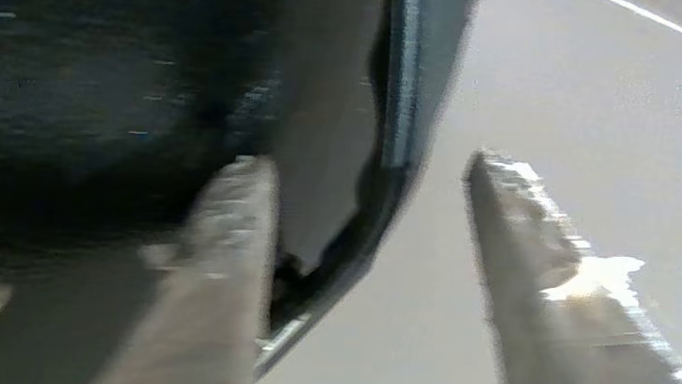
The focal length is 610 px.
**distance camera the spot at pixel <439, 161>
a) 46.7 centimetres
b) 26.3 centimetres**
a

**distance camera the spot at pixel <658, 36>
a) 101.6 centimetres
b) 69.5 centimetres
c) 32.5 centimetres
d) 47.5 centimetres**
d

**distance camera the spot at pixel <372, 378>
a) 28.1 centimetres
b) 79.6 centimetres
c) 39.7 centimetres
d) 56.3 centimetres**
c

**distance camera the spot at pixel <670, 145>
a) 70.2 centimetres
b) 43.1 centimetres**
b

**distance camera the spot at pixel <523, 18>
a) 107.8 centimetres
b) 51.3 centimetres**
b

